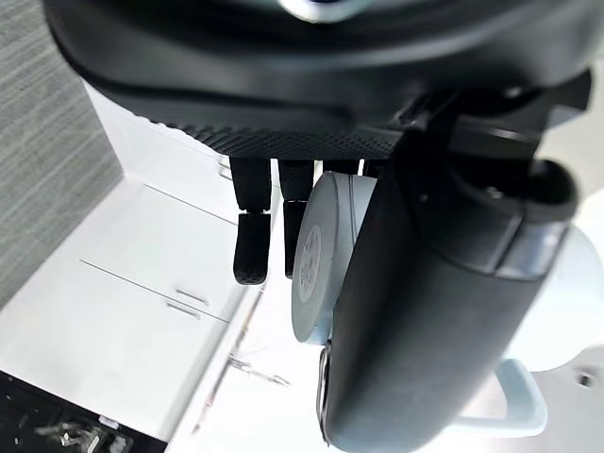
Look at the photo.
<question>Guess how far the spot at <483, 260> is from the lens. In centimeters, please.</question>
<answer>4.0</answer>
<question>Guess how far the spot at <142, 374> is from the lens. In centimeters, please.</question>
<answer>98.4</answer>
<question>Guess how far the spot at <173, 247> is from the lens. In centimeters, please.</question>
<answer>120.8</answer>
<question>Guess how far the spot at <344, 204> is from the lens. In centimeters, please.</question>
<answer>9.2</answer>
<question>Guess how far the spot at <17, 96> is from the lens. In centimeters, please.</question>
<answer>78.6</answer>
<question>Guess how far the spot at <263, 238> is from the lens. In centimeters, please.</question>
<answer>14.3</answer>
